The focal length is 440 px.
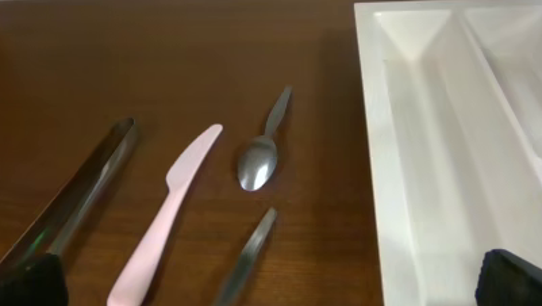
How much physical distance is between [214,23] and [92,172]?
0.857 feet

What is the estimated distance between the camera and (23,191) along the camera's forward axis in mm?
346

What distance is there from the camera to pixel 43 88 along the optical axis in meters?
0.455

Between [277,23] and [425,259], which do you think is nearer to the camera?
[425,259]

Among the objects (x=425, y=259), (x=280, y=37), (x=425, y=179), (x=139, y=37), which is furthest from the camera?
(x=139, y=37)

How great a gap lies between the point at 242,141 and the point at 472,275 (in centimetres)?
19.2

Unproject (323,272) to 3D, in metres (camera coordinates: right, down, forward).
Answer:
(0.031, 0.071, 0.268)

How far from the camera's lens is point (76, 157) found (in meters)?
0.368

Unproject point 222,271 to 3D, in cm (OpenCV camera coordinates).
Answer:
(-3.0, 7.2, 27.6)

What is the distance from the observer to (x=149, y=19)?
552mm

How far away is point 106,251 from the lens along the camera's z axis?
11.65 inches

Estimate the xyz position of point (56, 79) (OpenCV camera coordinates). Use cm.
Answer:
(-23.1, -7.9, 46.6)

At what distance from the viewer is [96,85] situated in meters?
0.447

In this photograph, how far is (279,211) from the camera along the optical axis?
1.000 feet

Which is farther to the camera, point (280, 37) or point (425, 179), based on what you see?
point (280, 37)

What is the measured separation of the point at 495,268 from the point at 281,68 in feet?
1.189

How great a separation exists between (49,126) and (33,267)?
14.06 inches

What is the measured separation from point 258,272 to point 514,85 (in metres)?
0.279

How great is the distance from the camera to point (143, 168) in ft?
1.150

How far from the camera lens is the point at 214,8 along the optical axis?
1.814 ft

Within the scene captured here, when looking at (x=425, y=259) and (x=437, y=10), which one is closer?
(x=425, y=259)

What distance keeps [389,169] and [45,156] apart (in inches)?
11.28

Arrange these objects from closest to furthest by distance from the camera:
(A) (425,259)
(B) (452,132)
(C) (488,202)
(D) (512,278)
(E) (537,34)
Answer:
1. (D) (512,278)
2. (A) (425,259)
3. (C) (488,202)
4. (B) (452,132)
5. (E) (537,34)
